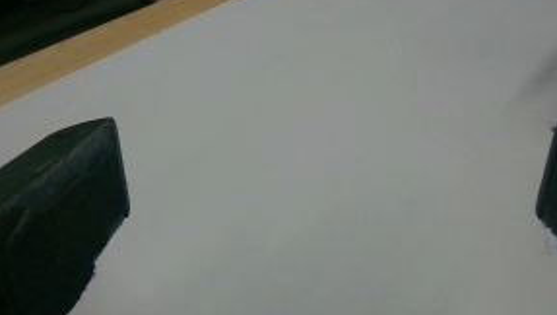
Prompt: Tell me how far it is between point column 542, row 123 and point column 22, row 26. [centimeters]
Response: about 209.6 cm

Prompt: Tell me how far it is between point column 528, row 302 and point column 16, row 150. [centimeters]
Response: about 37.3 cm

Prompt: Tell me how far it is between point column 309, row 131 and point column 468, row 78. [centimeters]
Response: about 16.8 cm

